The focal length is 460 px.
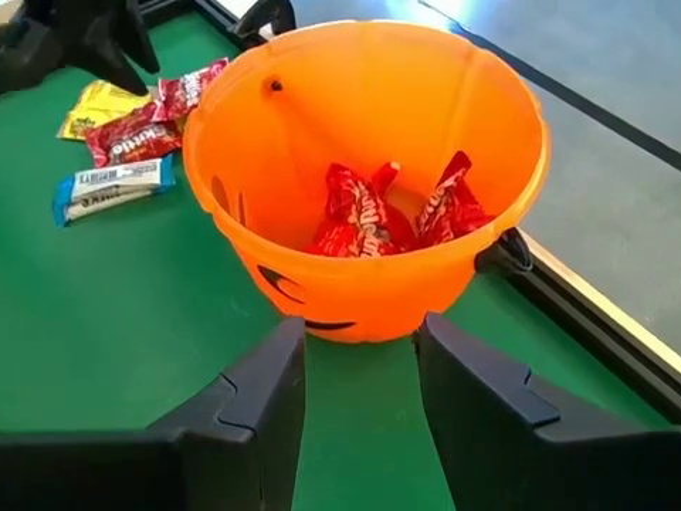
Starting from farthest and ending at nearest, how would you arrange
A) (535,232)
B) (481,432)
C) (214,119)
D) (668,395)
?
(535,232) > (668,395) > (214,119) > (481,432)

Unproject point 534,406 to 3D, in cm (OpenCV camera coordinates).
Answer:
(2.7, 2.1, 6.4)

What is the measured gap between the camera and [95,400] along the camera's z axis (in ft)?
0.947

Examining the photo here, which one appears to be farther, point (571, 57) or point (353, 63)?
point (571, 57)

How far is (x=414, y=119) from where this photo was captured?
314 millimetres

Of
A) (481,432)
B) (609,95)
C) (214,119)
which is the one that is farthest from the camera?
(609,95)

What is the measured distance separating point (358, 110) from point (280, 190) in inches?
3.06

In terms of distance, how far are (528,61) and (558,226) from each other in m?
0.809

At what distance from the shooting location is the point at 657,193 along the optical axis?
1463 millimetres

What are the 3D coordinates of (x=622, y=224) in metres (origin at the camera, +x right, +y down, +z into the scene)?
(0.842, -0.092, 1.401)

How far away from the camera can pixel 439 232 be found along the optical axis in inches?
11.97

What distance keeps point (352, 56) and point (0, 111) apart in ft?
1.267

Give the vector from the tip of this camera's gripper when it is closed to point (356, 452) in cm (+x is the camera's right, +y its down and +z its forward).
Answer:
(0.3, 9.8, 16.2)

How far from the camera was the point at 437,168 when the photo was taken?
0.330 m

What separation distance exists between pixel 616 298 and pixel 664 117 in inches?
31.96

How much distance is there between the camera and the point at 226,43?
492mm

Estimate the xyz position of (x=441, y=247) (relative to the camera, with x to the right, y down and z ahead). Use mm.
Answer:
(41, -3, 187)

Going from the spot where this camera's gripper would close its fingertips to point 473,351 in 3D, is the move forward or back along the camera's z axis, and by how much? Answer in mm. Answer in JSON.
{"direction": "back", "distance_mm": 26}

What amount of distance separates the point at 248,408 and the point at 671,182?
1.796 meters

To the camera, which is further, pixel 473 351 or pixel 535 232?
pixel 535 232

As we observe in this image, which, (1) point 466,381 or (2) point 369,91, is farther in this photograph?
(2) point 369,91

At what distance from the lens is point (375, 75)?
0.968ft

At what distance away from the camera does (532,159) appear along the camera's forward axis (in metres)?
0.222

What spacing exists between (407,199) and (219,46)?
29.3 centimetres

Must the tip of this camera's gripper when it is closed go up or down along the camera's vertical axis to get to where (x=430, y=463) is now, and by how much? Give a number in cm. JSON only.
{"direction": "down", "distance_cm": 10.2}

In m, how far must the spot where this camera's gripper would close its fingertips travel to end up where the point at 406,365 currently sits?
0.202

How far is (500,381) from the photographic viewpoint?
7.2cm
